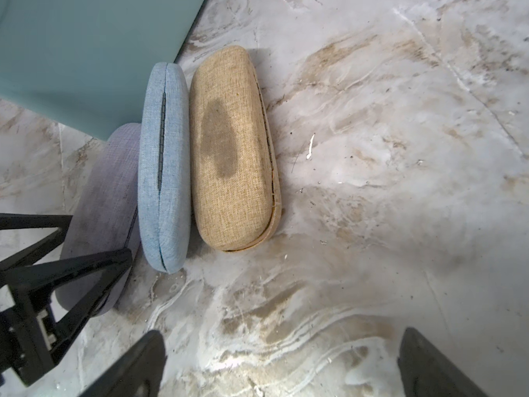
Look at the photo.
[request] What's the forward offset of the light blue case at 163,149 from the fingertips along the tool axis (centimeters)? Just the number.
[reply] 11.1
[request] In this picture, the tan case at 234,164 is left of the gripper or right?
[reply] left
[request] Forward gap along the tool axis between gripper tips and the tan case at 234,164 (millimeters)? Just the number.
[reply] 105
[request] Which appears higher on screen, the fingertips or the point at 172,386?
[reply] the fingertips
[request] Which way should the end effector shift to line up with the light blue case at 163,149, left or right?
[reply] left
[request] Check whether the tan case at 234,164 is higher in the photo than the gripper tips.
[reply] yes
